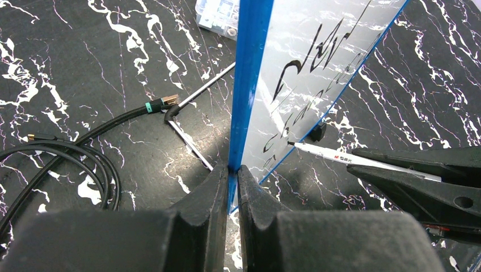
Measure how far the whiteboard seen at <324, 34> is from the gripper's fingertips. My estimate: 87 mm.
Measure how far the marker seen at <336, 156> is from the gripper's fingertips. My estimate: 123 mm.
